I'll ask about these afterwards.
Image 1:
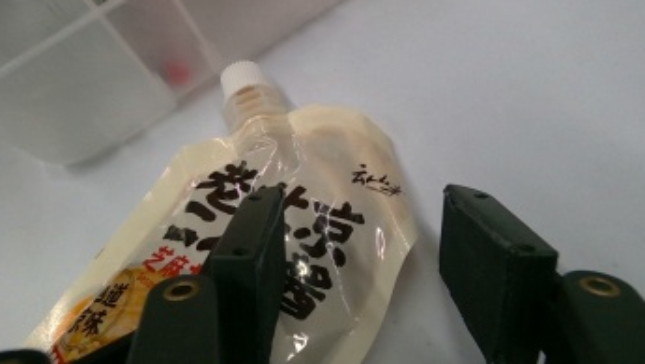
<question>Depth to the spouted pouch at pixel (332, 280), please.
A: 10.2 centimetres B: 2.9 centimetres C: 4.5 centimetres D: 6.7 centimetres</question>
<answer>A: 10.2 centimetres</answer>
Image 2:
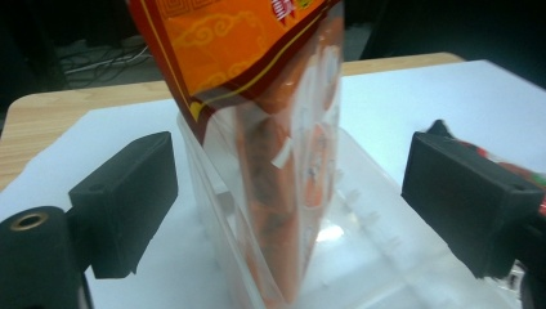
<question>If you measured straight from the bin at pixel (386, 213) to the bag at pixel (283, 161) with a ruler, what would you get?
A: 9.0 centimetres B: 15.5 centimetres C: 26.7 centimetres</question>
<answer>B: 15.5 centimetres</answer>
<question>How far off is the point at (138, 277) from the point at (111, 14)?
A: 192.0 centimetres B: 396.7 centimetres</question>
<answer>A: 192.0 centimetres</answer>
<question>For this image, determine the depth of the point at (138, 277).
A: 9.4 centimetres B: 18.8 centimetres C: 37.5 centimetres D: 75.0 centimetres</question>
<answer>B: 18.8 centimetres</answer>
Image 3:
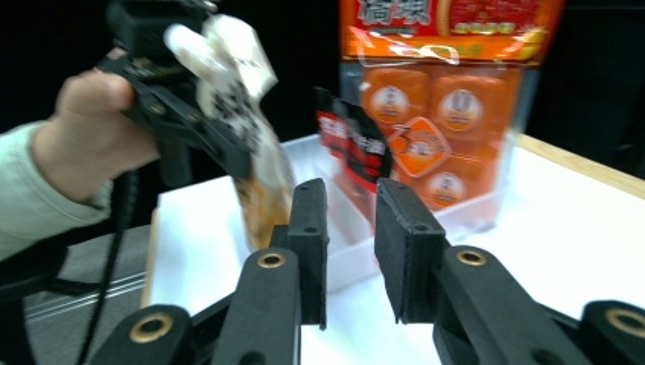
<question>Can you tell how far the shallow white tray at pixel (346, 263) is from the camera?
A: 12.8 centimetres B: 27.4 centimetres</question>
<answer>B: 27.4 centimetres</answer>
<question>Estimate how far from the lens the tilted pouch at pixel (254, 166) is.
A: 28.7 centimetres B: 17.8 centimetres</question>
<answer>B: 17.8 centimetres</answer>
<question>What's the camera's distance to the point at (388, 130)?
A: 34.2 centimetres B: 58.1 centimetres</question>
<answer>A: 34.2 centimetres</answer>
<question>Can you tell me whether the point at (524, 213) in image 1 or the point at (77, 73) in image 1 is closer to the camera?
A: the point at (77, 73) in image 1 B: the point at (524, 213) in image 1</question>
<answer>B: the point at (524, 213) in image 1</answer>
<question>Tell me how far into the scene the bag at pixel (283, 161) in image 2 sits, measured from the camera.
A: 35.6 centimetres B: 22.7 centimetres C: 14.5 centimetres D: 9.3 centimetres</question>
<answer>D: 9.3 centimetres</answer>
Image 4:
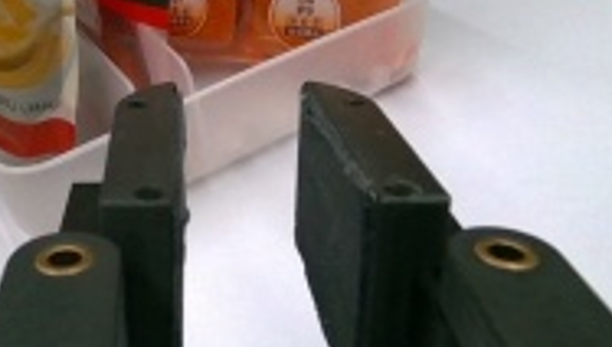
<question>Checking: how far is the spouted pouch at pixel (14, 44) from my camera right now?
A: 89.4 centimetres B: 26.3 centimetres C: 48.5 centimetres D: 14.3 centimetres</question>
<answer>B: 26.3 centimetres</answer>
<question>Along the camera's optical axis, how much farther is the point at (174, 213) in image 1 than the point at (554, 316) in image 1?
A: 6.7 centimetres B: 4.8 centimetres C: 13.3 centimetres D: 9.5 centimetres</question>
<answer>A: 6.7 centimetres</answer>
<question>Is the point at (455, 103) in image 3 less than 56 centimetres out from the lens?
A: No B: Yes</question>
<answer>B: Yes</answer>
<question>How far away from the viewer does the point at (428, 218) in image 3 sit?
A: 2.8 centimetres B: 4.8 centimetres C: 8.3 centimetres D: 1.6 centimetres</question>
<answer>C: 8.3 centimetres</answer>
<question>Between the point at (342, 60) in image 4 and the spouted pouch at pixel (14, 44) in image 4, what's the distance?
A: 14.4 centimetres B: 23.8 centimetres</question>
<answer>A: 14.4 centimetres</answer>
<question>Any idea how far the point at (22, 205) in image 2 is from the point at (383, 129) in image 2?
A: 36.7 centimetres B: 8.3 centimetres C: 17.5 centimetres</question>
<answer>A: 36.7 centimetres</answer>
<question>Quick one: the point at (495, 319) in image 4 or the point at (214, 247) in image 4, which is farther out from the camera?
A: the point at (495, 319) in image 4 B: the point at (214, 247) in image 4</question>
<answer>B: the point at (214, 247) in image 4</answer>
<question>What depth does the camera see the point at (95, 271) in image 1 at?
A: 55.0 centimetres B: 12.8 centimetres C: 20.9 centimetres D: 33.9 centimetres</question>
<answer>B: 12.8 centimetres</answer>
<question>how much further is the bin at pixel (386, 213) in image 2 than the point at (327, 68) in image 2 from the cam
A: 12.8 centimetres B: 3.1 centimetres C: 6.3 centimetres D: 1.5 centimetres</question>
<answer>C: 6.3 centimetres</answer>
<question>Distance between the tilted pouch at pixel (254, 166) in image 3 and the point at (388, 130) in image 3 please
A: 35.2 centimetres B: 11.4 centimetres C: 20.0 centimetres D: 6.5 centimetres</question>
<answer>C: 20.0 centimetres</answer>
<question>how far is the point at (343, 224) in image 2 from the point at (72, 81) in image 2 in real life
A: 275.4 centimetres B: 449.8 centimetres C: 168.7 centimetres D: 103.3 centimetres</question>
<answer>C: 168.7 centimetres</answer>
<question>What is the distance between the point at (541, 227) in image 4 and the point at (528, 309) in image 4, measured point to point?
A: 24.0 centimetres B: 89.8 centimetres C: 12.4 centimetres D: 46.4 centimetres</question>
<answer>A: 24.0 centimetres</answer>
